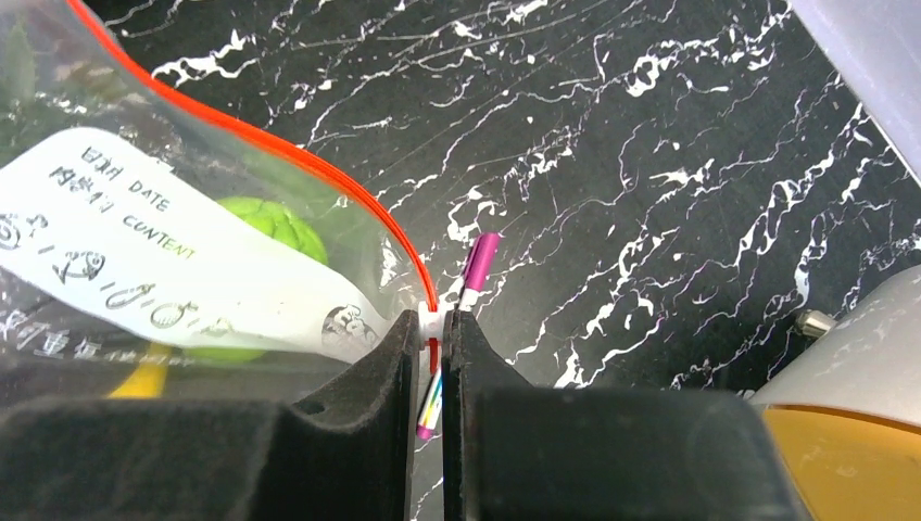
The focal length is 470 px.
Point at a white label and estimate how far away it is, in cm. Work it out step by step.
Position in the image: (133, 249)
Edges: (142, 337), (219, 204)
Span in the image = √((219 − 142)² + (337 − 204)²) = 154 px
Actual span ≈ 4.7 cm
Depth = focal length × actual span / span in the image = 470 × 4.7 / 154 = 14.3 cm
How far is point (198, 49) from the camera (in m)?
0.30
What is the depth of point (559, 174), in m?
0.35
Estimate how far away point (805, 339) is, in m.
0.38
